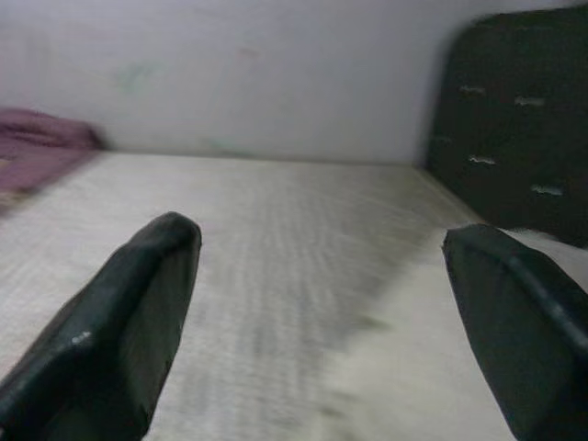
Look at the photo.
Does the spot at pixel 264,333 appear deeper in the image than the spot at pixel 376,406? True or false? True
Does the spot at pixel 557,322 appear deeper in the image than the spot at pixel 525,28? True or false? False
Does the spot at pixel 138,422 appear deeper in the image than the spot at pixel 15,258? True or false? False
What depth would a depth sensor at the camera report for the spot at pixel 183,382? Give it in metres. I'd estimate 0.510 meters.
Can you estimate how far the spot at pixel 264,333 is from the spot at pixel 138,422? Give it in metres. Straight line: 0.554 meters.
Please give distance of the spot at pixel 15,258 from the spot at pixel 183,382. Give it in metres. Best guess: 0.489 meters.
